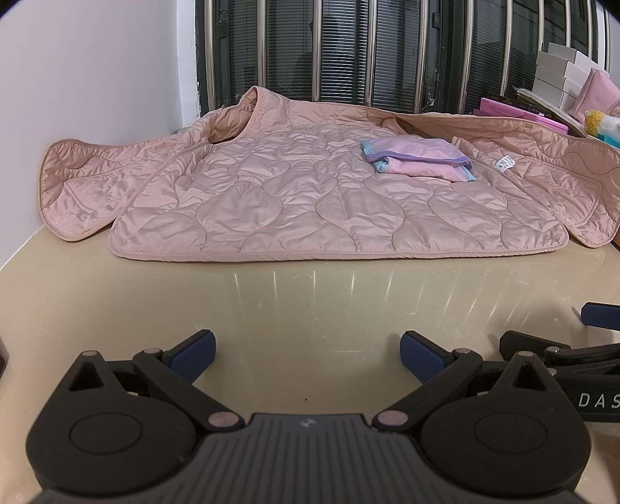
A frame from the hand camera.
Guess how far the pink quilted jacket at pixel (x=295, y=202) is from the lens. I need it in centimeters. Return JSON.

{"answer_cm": 27.6}

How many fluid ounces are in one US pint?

16 fluid ounces

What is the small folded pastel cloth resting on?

It is resting on the large quilted fabric.

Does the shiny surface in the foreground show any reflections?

Yes, faint streaks of light

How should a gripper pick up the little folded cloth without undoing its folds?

Grip all the folded layers together gently and lift slowly straight up.

